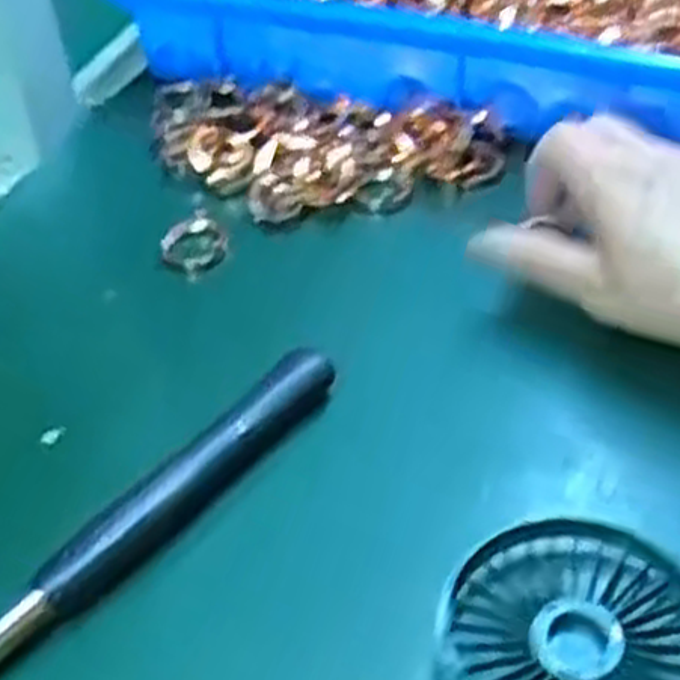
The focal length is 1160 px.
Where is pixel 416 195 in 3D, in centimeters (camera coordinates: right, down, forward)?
(3.6, -6.6, 52.6)

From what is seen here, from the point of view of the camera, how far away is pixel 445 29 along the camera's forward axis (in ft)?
1.678

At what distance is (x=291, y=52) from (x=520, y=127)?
0.375 ft

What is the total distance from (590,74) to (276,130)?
147 millimetres

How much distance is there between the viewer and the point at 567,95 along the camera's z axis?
0.514 meters

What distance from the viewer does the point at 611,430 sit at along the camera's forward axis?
17.17 inches

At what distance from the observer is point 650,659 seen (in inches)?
14.17

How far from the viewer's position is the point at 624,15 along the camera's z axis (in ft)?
1.949

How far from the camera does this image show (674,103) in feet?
1.630

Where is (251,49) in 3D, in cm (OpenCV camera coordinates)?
(-4.1, -14.0, 55.9)

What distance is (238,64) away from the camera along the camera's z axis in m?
0.574

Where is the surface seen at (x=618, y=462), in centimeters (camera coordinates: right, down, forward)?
(10.4, 4.5, 42.2)

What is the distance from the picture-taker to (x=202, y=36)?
1.868 ft

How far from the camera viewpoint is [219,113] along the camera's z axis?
0.568 meters
